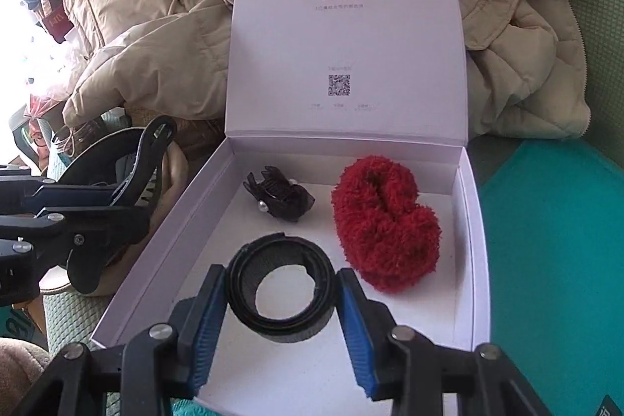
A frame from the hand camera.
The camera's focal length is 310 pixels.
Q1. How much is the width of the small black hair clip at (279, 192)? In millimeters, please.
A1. 35 millimeters

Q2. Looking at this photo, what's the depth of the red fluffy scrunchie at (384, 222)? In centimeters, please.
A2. 19.0 centimeters

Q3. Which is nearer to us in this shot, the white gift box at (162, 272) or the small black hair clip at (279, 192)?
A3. The white gift box

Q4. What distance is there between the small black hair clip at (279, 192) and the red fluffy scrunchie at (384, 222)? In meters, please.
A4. 0.106 meters

